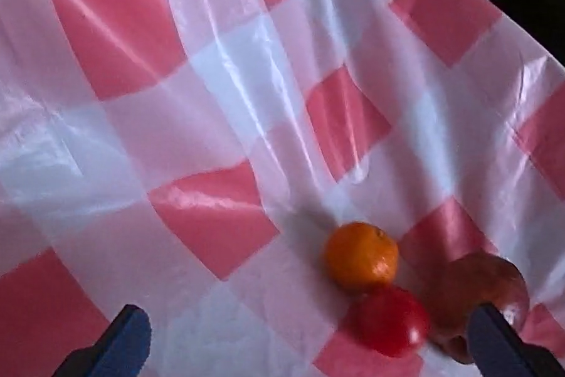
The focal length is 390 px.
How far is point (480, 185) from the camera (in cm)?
23.1
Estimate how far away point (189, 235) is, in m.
0.180
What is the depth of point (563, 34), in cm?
36.6
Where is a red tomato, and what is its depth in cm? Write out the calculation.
Location: (390, 320)
Endpoints: (366, 345), (414, 296)
Span in the image = sqrt((414 - 366)^2 + (345 - 296)^2) = 69 px
Real span ≈ 3.5 cm
Distance = focal length * real span / span in the image = 390 * 3.5 / 69 = 19.8 cm
